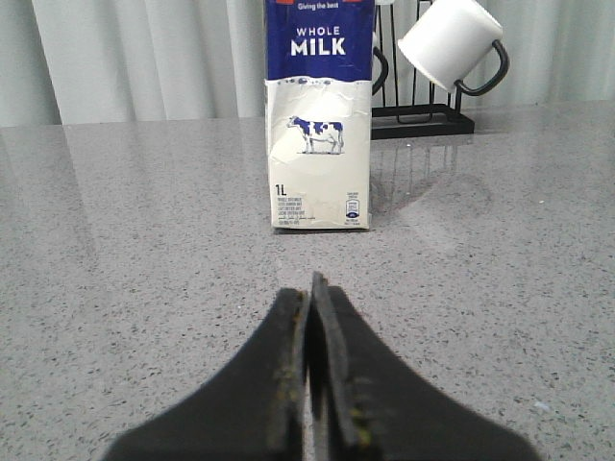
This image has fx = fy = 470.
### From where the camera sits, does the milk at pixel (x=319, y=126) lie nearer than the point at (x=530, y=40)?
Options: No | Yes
Yes

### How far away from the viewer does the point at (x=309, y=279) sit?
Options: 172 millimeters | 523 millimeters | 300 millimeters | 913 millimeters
300 millimeters

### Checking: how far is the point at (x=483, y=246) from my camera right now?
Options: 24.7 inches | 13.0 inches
13.0 inches

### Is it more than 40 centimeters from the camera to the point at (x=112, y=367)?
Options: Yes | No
No

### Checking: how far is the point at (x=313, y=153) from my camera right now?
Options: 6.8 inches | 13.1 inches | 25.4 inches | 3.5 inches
13.1 inches

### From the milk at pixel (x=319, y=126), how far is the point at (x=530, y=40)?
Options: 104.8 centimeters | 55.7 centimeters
55.7 centimeters

